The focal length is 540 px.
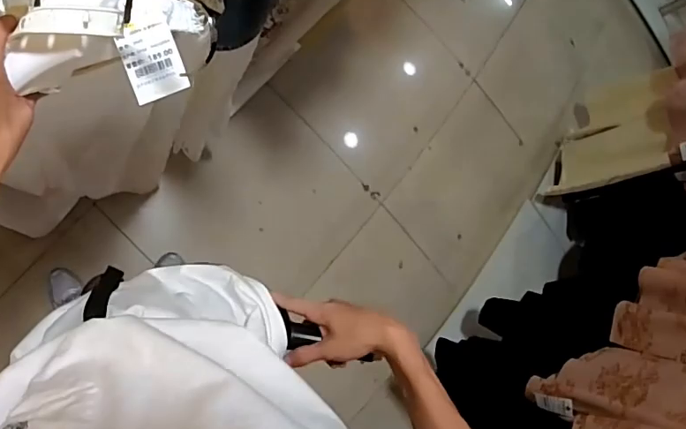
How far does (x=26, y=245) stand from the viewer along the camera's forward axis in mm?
1165

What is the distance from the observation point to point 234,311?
0.538m

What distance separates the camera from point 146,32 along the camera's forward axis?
1.305 feet

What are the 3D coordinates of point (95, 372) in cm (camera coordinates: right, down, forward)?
(-17.6, 12.0, 35.9)

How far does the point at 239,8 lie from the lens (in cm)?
59.9

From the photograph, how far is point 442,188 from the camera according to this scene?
172.2cm

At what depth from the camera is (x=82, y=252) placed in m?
1.257

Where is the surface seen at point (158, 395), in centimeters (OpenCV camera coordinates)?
(-11.5, 12.1, 33.1)

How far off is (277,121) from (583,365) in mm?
1027

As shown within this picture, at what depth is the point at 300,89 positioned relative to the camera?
153.9 cm

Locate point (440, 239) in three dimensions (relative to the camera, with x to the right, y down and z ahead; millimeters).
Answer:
(317, 77, 1715)

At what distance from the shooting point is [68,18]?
31.4 cm

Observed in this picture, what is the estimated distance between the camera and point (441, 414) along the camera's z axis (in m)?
0.503
